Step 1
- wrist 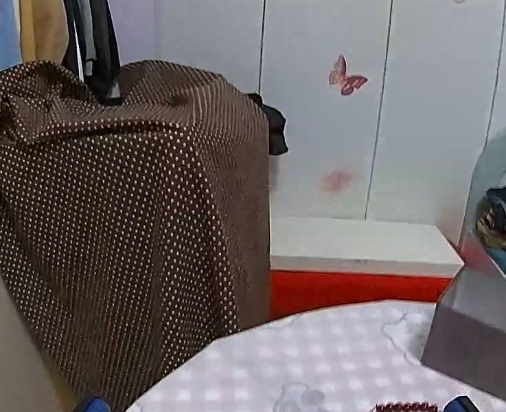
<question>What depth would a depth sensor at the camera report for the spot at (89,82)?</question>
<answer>112.5cm</answer>
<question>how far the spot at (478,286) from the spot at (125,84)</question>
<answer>115.3cm</answer>
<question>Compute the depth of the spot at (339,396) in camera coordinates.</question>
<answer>31.5cm</answer>
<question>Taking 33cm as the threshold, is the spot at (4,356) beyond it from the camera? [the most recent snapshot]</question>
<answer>yes</answer>
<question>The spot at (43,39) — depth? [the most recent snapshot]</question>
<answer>86.9cm</answer>
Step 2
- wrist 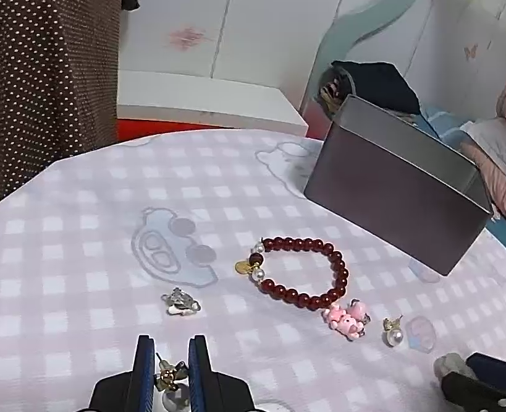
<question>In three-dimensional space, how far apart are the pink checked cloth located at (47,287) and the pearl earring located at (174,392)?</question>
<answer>10.7cm</answer>
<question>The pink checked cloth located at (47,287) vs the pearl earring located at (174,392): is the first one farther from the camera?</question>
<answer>yes</answer>
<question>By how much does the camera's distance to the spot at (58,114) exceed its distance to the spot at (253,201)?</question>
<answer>23.0cm</answer>
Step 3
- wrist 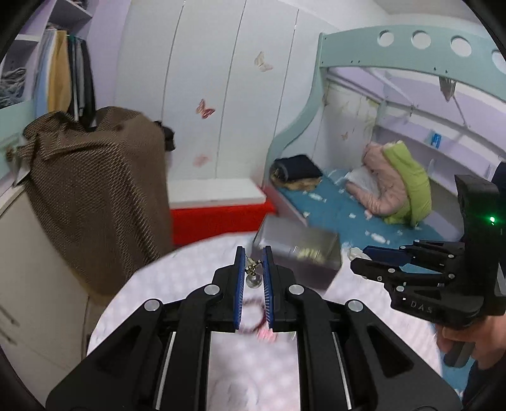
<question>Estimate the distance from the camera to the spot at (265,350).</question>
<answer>19.7cm</answer>
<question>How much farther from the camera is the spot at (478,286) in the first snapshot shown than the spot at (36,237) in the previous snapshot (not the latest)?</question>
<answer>16.0cm</answer>
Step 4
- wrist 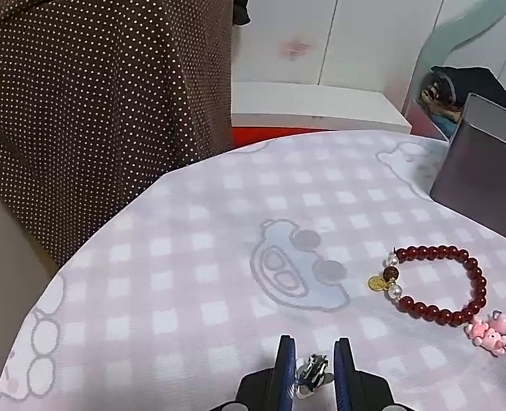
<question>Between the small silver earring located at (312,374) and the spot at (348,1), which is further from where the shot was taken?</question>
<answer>the spot at (348,1)</answer>
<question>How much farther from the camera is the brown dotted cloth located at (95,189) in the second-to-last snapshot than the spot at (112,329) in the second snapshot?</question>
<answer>26.3cm</answer>
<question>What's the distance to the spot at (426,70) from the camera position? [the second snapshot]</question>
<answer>148.2cm</answer>
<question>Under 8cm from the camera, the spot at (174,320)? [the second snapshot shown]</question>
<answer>no</answer>
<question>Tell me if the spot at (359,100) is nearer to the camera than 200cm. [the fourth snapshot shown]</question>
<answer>yes</answer>
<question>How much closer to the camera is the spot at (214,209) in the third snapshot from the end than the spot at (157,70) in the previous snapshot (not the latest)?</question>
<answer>61.1cm</answer>
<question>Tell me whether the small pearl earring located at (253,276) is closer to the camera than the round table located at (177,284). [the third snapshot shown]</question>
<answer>yes</answer>
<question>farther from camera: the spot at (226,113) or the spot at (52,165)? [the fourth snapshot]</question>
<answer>the spot at (226,113)</answer>
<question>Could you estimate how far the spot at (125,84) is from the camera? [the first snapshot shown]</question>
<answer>122.8cm</answer>
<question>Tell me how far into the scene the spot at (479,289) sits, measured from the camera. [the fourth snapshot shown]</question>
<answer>16.1cm</answer>
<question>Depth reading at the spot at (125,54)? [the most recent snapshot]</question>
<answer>43.5cm</answer>
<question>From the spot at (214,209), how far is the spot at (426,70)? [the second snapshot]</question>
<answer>158.8cm</answer>
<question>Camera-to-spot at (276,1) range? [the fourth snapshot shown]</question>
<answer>106.5cm</answer>
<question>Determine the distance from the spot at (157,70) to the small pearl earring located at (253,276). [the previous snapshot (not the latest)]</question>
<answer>128.0cm</answer>
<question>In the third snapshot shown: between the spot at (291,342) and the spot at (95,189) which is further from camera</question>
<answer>the spot at (95,189)</answer>
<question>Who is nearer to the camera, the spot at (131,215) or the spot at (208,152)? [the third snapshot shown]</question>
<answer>the spot at (131,215)</answer>
